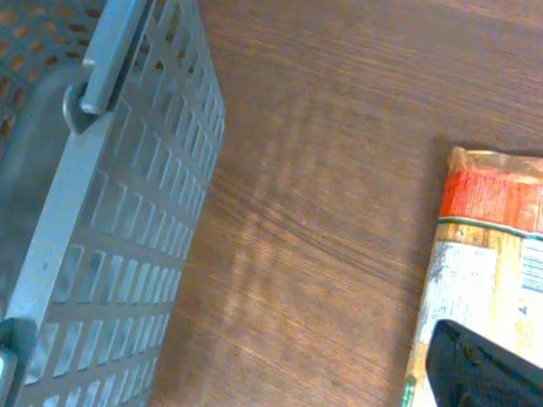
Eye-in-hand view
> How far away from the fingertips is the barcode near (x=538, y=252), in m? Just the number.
0.338
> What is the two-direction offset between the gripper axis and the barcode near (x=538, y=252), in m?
right 0.244 and down 0.114
